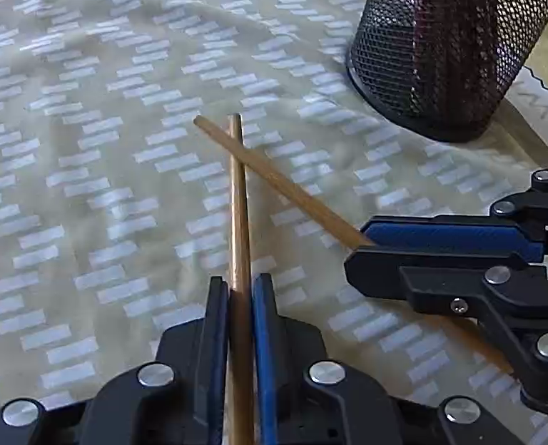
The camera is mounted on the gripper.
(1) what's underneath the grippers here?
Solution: A beige cloth with a pattern of pale dashes is under them.
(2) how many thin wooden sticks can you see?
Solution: two
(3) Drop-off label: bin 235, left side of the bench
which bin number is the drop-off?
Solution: The drop-off is bin 235.
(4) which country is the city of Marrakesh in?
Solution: Morocco
(5) How far back from the lens is the surface at [480, 75], in m? Round it. Digits only.
Solution: 0.16
(6) How far from the camera would you say the patterned yellow tablecloth located at [62, 113] is, in m? Round it. Digits only.
Solution: 0.16
(7) Need depth of the surface at [127, 303] from the camera. I need it in m. Round it. Digits only.
Solution: 0.13
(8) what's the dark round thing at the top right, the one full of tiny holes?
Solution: It's a mesh container, like a pen cup.
